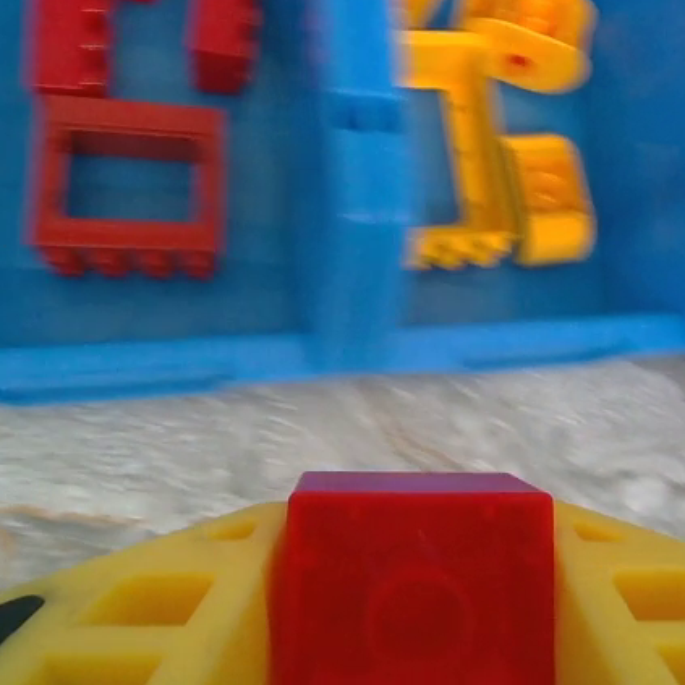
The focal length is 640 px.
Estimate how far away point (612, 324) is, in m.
0.248
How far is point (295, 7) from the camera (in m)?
0.233
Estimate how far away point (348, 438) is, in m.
0.266
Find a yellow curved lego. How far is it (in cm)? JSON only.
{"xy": [554, 216], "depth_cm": 28.6}
